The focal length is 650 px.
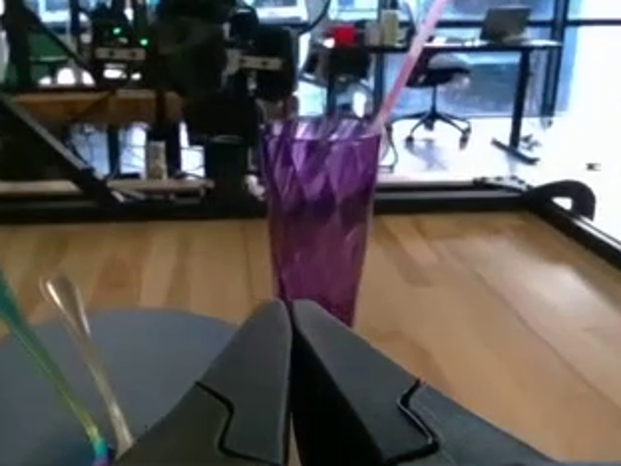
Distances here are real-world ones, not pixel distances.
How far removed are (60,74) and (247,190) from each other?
1.355 meters

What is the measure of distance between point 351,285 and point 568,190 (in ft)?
1.354

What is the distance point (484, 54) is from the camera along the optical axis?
4714mm

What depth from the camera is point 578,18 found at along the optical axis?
4.958m

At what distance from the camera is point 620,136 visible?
490.3cm

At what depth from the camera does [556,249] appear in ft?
2.263

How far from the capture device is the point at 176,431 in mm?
64

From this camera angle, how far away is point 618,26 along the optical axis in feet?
16.358

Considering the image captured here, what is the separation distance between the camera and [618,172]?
424.8cm

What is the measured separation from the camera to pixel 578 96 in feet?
16.868

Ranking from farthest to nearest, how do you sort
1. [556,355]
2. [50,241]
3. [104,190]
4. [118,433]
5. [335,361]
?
1. [104,190]
2. [50,241]
3. [556,355]
4. [118,433]
5. [335,361]

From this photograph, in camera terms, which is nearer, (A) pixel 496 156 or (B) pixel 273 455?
(B) pixel 273 455

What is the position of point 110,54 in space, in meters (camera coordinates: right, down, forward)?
(-0.180, -0.159, 0.560)

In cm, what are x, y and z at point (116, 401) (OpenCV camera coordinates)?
(-10.4, 9.0, 33.8)

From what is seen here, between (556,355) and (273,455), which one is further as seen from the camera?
(556,355)

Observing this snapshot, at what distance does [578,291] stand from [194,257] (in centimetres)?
35.5

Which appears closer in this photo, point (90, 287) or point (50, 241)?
point (90, 287)

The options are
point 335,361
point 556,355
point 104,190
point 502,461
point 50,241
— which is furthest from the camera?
point 104,190

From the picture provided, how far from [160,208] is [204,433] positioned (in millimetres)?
706

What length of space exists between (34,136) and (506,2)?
4.842 meters

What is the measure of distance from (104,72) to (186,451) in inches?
22.81

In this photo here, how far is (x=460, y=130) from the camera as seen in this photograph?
5043mm

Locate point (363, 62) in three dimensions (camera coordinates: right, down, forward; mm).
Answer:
(338, -1147, 4410)
